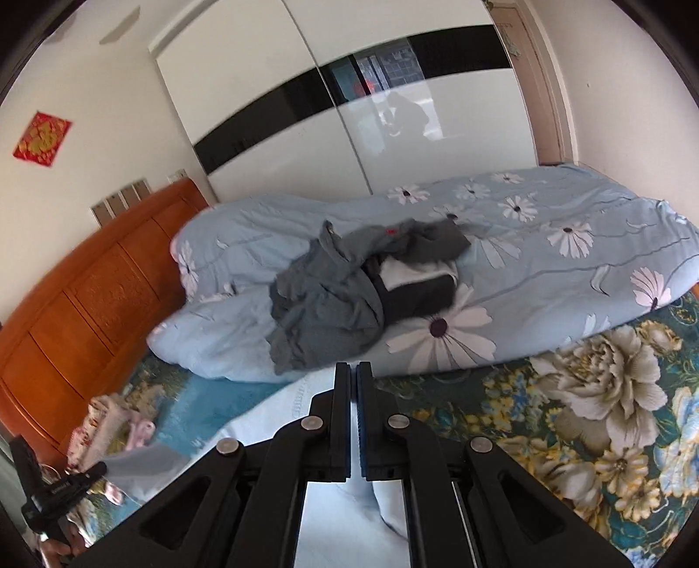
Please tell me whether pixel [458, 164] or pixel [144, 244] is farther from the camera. pixel [458, 164]
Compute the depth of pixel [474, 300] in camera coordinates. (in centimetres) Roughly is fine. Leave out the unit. 44
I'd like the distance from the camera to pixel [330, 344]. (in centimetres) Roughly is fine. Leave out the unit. 49
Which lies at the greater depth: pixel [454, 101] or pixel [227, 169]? pixel [227, 169]
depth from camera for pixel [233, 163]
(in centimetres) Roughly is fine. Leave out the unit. 152
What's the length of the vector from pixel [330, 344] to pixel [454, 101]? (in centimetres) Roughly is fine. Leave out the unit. 138
